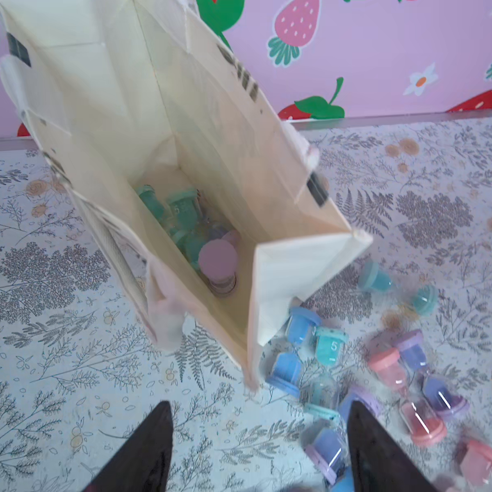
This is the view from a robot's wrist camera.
Is the canvas bag at [117, 140] still farther away than 10 cm along the line the tool tip is pointing? Return JSON.
Answer: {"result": true}
how to center the jaws on the canvas bag at [117, 140]? left or right, up or down, how much
Report lengths in centimetres. No need to be exact. Return JSON. Positive means right and up.
Answer: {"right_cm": -16, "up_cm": 6}
